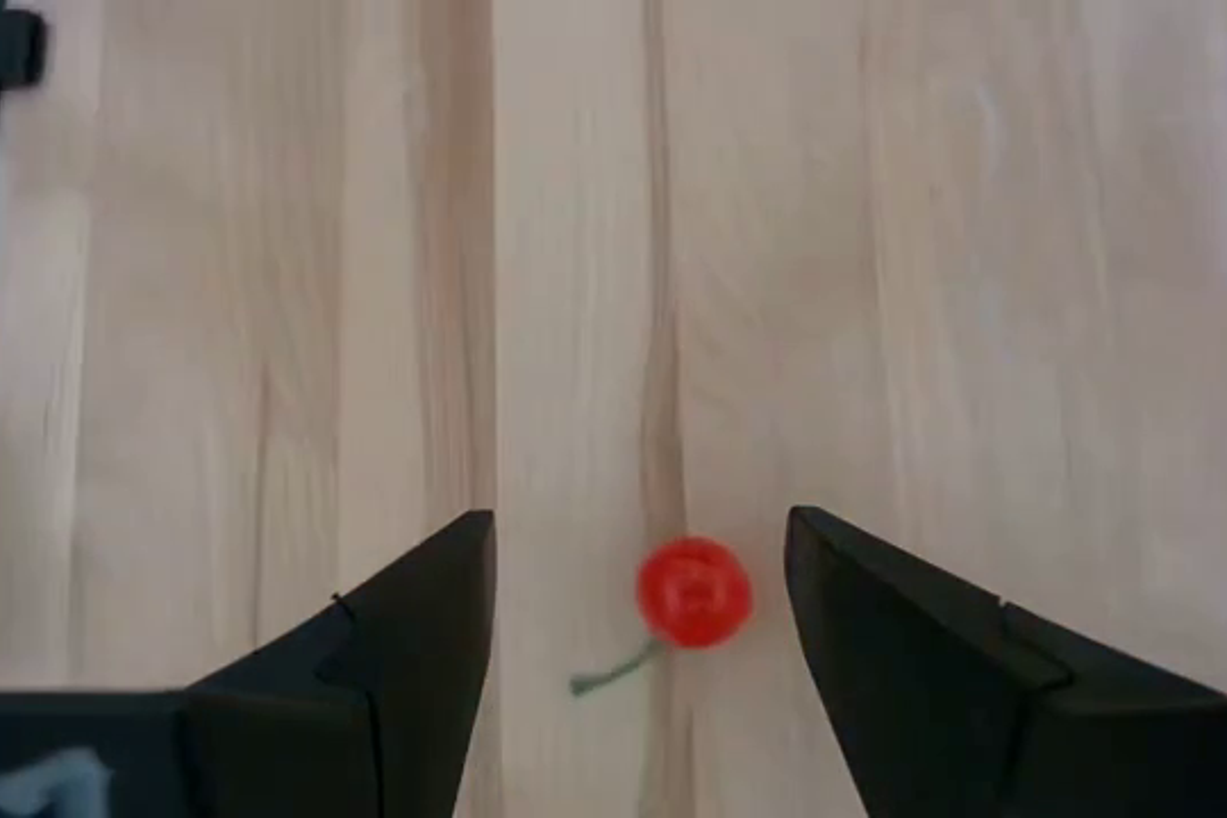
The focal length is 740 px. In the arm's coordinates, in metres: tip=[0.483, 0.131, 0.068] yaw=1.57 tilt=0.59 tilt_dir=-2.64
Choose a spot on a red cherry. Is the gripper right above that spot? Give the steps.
Red cherry: at (696, 594)
Where the gripper would land: (692, 536)
Offset right in the image ~ 0.001 m
Offset up in the image ~ -0.012 m
Image right, in the arm's axes = (cos(yaw), sin(yaw)) = (cos(1.57), sin(1.57)) = (0.001, 1.000)
Image up, in the arm's axes = (-sin(yaw), cos(yaw)) = (-1.000, 0.001)
Move = offset right * image right + offset up * image up = 0.001 * (0.001, 1.000) + (-0.012) * (-1.000, 0.001) = (0.012, 0.001) m
Goal = tip + move = (0.483, 0.131) + (0.012, 0.001) = (0.495, 0.132) m
Length of the move = sqrt(0.012**2 + 0.001**2) = 0.012 m
Lined up (within 0.02 m)? 0.012 < 0.02, so yes
